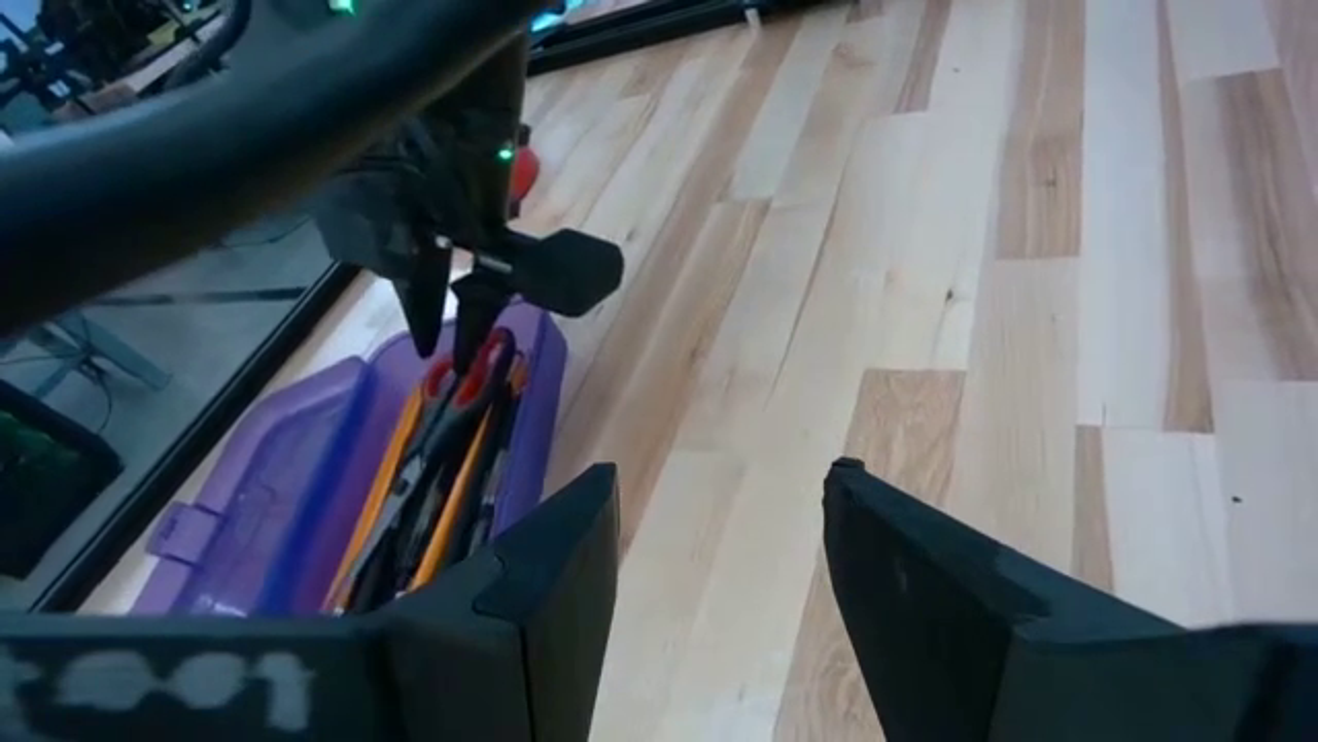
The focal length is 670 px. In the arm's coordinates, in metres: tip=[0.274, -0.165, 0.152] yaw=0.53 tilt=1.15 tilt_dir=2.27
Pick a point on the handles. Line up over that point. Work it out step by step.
Handles: at (472, 382)
Going straight down, the gripper lands: below the picture
Error right in the picture ≈ -0.185 m
Error up in the picture ≈ 0.213 m
Picture right, in the arm's axes = (cos(yaw), sin(yaw)) = (cos(0.53), sin(0.53)) = (0.863, 0.506)
Picture up, in the arm's axes = (-sin(yaw), cos(yaw)) = (-0.506, 0.863)
Move = error right · picture right + error up · picture up = -0.185 · (0.863, 0.506) + 0.213 · (-0.506, 0.863) = (-0.267, 0.090) m
New position = tip + move = (0.274, -0.165) + (-0.267, 0.090) = (0.007, -0.075) m
Length of the move = √((-0.267)² + 0.090²) = 0.282 m
Lined up before moving (within 0.02 m)? 0.282 ≥ 0.02, so no
